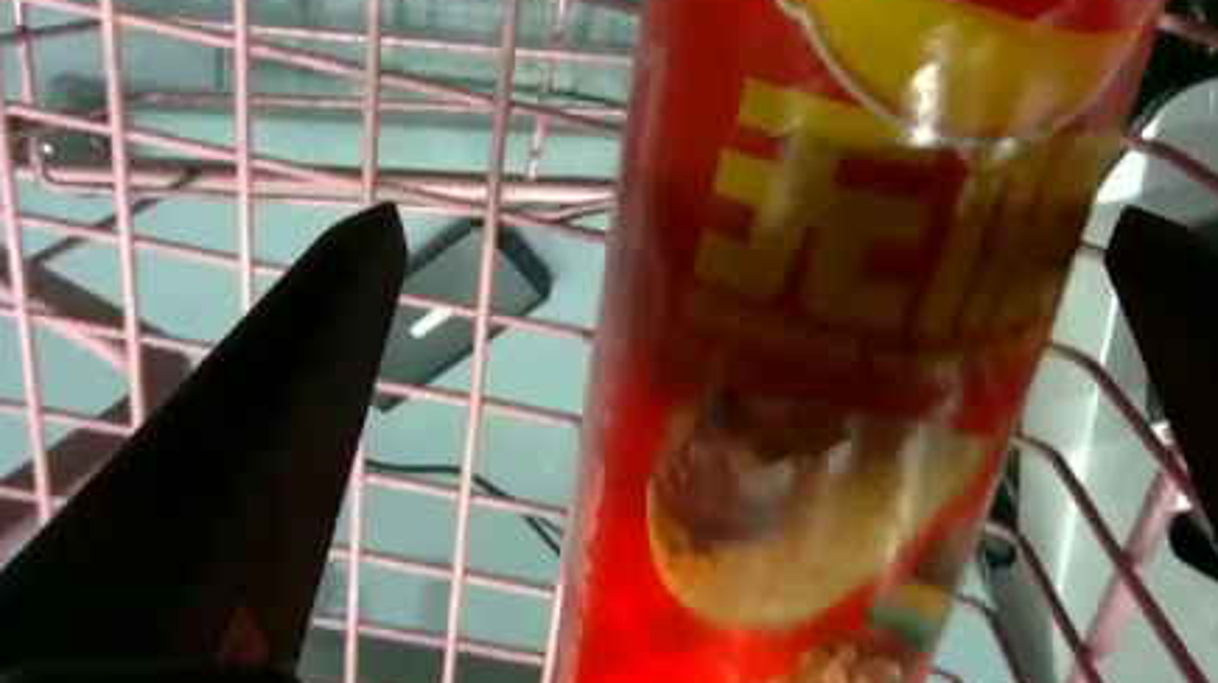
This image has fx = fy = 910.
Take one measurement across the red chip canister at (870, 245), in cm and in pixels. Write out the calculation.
True size ≈ 5.8 cm
Opposite edges: (618, 205), (1066, 277)
Apparent size = sqrt((1066 - 618)^2 + (277 - 205)^2) = 454 px
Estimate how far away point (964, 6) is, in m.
0.093
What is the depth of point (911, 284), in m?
0.105
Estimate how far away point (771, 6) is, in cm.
9.8
